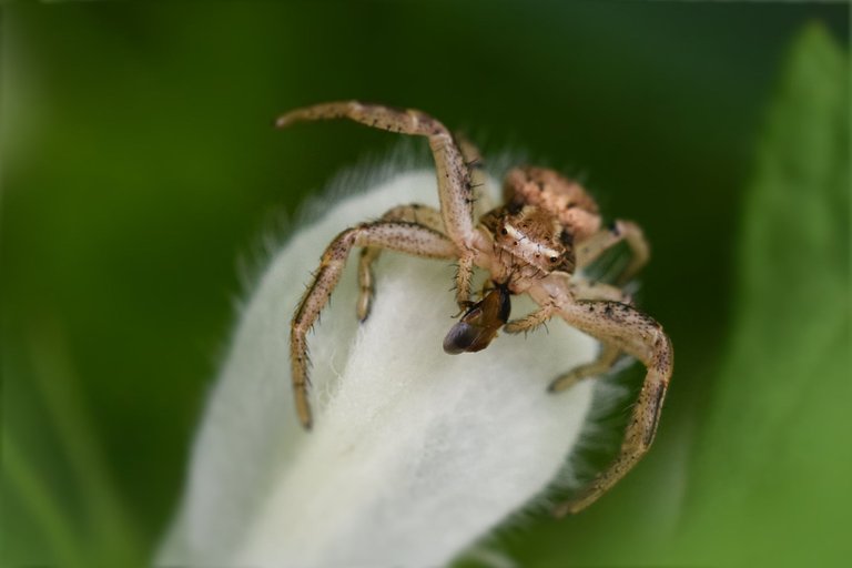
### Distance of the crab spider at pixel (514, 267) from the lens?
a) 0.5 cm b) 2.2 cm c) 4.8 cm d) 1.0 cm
c)

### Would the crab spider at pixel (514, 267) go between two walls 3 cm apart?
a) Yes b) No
a)

